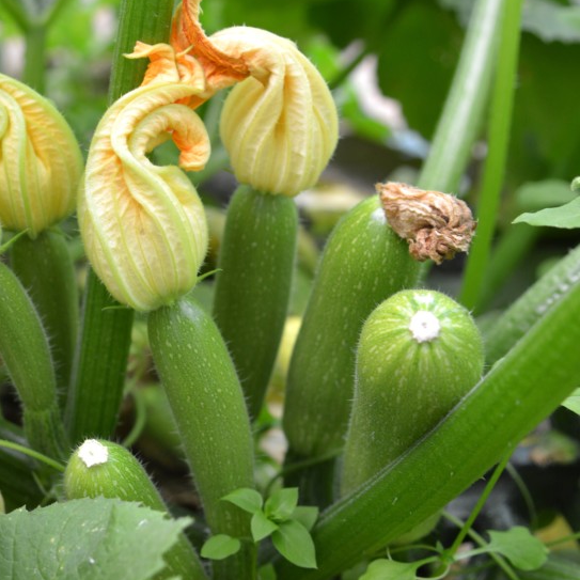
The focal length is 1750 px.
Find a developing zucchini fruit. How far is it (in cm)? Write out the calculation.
Position in the image: (340, 325)
Endpoints: (298, 458), (378, 200)
Apparent size = sqrt((378 - 298)^2 + (458 - 200)^2) = 270 px
Actual size: about 9.4 cm
Depth = focal length * actual size / apparent size = 1750 * 9.4 / 270 = 60.9 cm
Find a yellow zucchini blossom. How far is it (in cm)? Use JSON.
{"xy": [261, 97], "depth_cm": 58.3}
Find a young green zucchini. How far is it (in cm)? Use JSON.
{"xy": [208, 433], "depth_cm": 57.7}
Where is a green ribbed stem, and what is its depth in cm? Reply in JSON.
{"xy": [511, 30], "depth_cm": 66.5}
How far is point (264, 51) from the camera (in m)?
0.57
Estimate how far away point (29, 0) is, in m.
0.87
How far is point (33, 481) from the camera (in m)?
0.64
